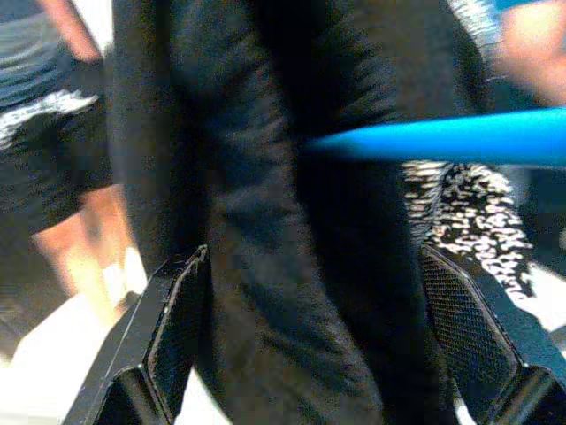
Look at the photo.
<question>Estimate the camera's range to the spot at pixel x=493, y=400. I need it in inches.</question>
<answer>2.6 in.</answer>
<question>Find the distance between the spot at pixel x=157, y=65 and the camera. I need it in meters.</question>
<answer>0.093 m.</answer>
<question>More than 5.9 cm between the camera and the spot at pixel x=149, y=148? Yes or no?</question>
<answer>Yes.</answer>
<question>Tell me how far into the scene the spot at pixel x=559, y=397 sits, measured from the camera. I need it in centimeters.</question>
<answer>6.2 cm.</answer>
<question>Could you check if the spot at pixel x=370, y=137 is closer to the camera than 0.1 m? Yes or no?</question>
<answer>Yes.</answer>
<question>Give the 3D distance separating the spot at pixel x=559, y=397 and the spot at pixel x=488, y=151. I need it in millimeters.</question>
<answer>45 mm.</answer>
